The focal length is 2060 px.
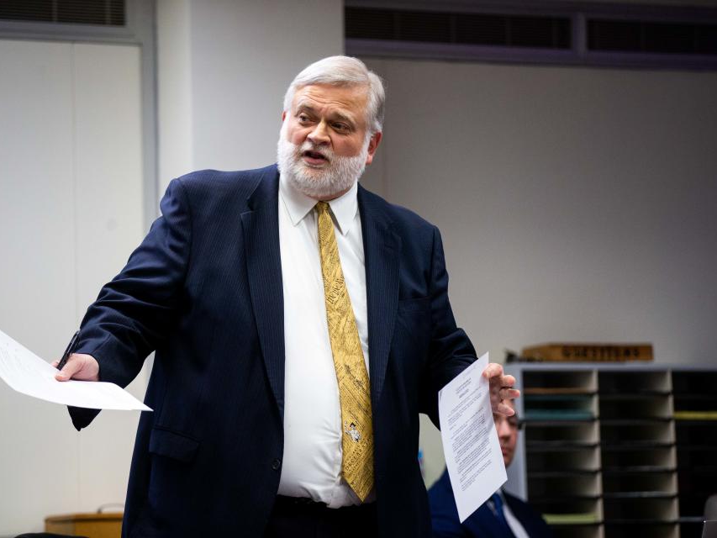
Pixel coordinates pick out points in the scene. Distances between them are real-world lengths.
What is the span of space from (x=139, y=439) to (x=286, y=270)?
0.44m

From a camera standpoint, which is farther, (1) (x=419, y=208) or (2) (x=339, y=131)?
(1) (x=419, y=208)

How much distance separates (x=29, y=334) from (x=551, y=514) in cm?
282

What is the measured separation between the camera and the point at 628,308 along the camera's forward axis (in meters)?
10.6

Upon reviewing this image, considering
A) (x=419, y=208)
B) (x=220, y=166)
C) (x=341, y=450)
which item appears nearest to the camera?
(x=341, y=450)

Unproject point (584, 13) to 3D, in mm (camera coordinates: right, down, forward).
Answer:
(1161, -1314, 10563)

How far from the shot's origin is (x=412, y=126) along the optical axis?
33.5 feet

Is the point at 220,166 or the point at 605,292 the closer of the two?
the point at 220,166

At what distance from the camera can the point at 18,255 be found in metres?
8.62

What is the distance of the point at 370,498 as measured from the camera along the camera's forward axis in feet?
12.0

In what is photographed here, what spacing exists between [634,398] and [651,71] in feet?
6.50

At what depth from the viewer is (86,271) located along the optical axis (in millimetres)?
8696

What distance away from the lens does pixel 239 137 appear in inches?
313

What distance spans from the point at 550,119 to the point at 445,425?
269 inches

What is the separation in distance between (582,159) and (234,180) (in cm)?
683

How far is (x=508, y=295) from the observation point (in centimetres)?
1033

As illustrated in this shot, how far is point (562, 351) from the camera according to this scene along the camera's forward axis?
9600 millimetres

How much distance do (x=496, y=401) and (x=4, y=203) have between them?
515 cm

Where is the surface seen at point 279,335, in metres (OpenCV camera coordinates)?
(-0.14, 0.12, 3.56)

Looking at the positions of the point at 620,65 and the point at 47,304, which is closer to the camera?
the point at 47,304

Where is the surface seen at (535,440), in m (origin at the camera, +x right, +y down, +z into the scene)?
(0.87, 0.84, 10.15)

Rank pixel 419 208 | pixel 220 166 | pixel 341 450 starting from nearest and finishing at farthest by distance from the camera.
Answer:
pixel 341 450 → pixel 220 166 → pixel 419 208

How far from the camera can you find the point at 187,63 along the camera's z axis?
8027 mm
